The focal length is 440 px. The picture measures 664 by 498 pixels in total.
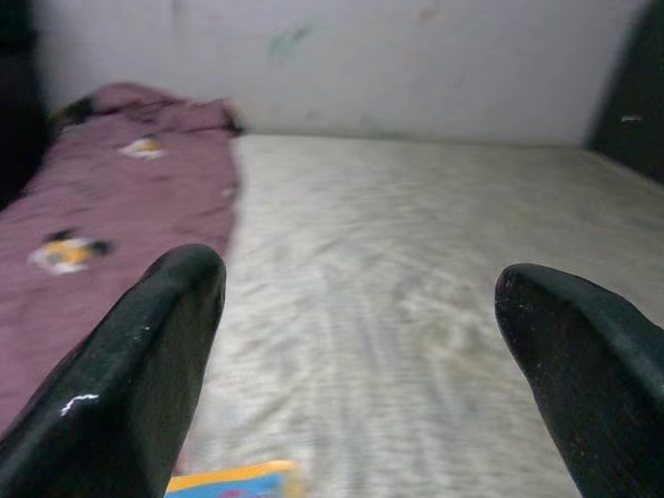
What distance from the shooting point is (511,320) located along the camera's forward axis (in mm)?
96

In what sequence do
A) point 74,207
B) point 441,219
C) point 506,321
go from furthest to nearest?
point 441,219 > point 74,207 > point 506,321

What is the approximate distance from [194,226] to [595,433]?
820mm

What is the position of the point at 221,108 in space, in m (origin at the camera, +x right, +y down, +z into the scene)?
(-0.321, -0.407, 1.253)

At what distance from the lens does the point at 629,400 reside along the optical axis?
2.40 inches

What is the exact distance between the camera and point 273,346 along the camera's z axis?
0.605m

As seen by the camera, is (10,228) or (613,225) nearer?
(10,228)

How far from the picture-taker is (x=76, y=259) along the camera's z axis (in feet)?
2.323

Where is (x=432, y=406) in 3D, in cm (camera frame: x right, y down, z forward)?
(12.5, 19.7, 53.9)

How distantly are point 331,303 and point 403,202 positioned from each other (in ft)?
1.436

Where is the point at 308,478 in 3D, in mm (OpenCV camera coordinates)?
(-24, 239, 450)

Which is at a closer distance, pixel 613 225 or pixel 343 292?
pixel 343 292

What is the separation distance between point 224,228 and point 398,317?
1.259 feet

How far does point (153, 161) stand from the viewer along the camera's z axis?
3.353ft

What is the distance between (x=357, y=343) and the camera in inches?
24.51

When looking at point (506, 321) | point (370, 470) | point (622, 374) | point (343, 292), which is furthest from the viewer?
point (343, 292)

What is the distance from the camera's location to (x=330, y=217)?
3.099 feet

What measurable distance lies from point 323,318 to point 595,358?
1.979 feet

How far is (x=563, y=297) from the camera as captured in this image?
7.7 cm

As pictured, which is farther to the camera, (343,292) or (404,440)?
(343,292)

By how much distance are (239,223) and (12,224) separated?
0.404 meters

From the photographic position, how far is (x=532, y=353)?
0.289 ft

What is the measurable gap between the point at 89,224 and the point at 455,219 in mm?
758
